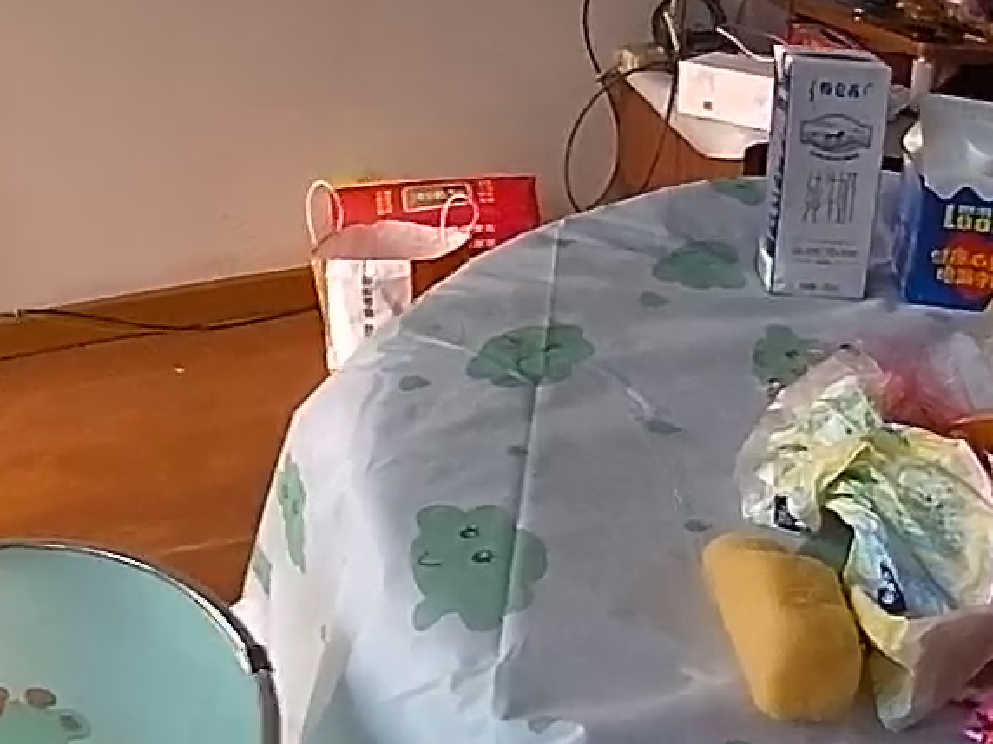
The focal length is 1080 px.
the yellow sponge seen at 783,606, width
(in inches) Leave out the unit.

1.4

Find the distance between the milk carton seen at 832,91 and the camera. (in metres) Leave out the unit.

0.487

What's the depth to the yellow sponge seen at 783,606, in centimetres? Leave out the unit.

29.5

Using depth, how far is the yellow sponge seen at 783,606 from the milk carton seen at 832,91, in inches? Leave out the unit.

12.6

